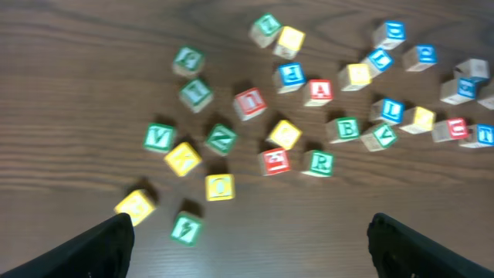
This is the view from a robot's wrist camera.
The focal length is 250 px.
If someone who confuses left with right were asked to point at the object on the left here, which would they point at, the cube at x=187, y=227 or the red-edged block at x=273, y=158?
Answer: the red-edged block
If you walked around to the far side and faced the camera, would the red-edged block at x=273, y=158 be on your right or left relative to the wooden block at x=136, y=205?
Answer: left
